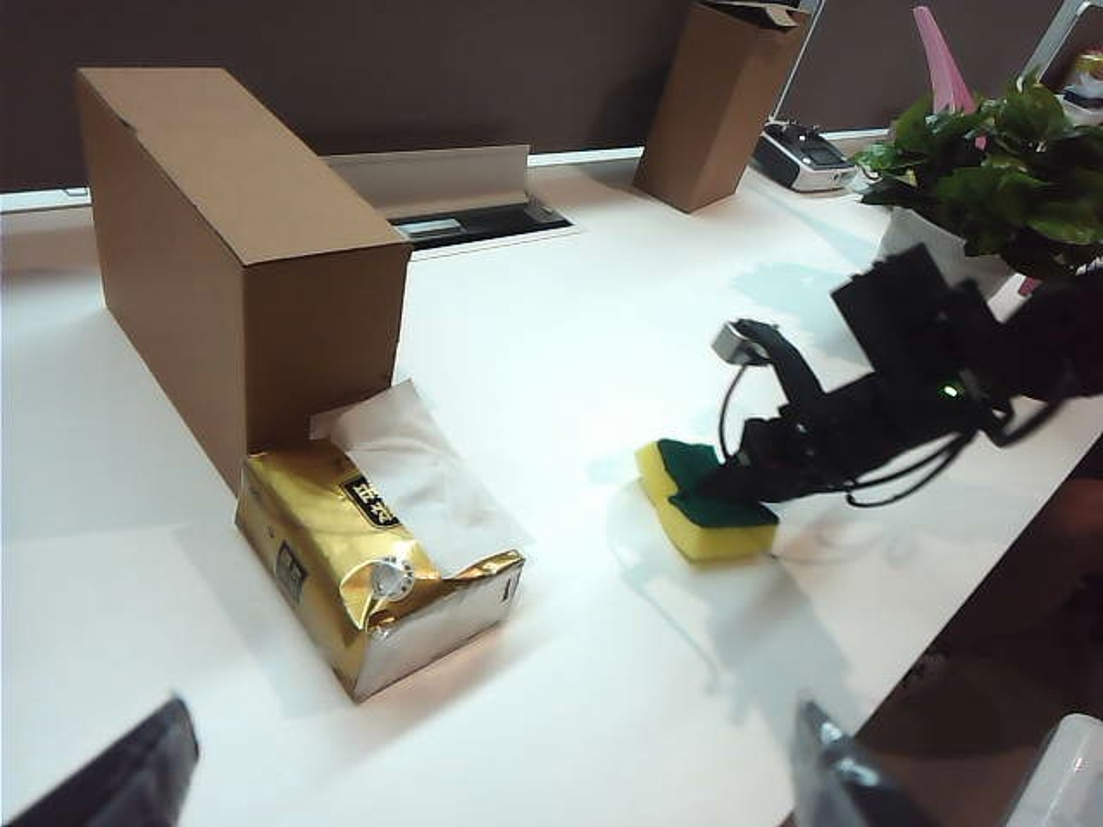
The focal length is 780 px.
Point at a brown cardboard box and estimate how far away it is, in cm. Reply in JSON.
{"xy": [254, 276], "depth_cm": 36.8}
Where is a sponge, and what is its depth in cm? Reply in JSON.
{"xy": [707, 526], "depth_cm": 52.7}
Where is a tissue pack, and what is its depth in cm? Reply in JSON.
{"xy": [366, 590], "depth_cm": 38.3}
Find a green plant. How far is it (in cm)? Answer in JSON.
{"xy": [1005, 173], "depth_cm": 76.2}
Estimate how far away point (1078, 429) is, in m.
0.871
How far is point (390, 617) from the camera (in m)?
0.375
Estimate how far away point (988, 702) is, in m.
1.559
